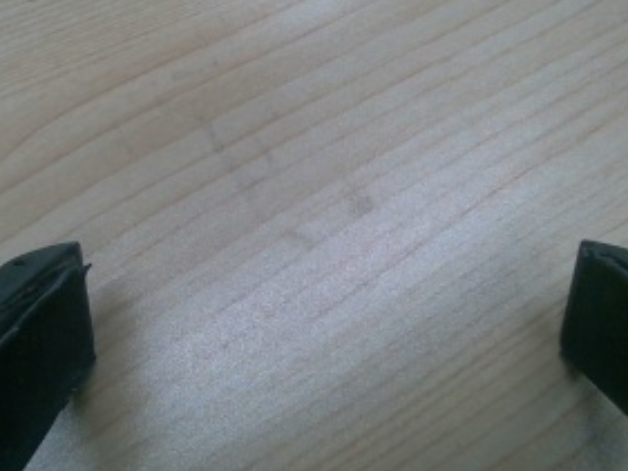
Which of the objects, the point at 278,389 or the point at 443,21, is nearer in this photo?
the point at 278,389

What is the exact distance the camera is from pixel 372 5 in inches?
5.40

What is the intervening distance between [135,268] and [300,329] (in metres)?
0.04

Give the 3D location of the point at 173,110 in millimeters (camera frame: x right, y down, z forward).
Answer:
(-35, -31, 119)

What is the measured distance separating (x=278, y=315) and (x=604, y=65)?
10.9 cm

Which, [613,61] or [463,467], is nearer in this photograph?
[463,467]

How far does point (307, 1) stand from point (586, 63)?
77 millimetres

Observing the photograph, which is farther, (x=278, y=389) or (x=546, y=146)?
(x=546, y=146)

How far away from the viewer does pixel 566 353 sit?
101 mm

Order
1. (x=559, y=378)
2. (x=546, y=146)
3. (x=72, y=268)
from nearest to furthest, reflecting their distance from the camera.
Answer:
(x=72, y=268) → (x=559, y=378) → (x=546, y=146)

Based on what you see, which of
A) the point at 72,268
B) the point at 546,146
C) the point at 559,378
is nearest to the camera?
the point at 72,268

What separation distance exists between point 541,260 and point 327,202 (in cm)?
4.8

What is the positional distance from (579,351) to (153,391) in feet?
0.27

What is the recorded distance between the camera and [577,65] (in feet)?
0.43

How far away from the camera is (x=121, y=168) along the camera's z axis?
0.11m

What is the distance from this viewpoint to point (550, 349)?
101 millimetres

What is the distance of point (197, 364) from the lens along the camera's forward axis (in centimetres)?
9.6

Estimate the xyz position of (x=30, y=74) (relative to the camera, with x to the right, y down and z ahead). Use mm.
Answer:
(-75, -42, 121)

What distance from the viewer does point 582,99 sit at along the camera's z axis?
128mm

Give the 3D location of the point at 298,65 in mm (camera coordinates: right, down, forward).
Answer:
(-4, -45, 127)

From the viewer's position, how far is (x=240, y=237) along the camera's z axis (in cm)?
10.7

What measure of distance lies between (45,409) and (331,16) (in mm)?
117

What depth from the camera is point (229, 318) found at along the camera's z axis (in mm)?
100
